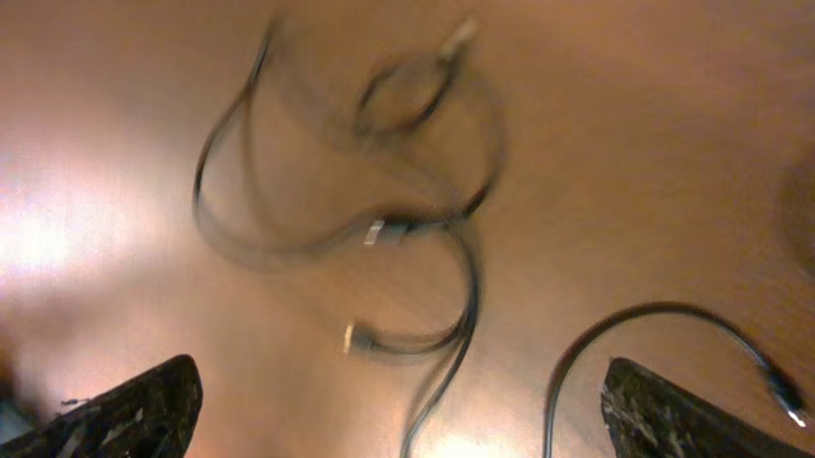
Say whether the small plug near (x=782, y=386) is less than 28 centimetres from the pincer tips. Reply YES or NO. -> NO.
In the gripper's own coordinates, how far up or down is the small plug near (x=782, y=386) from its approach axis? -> Down 17.7 centimetres.
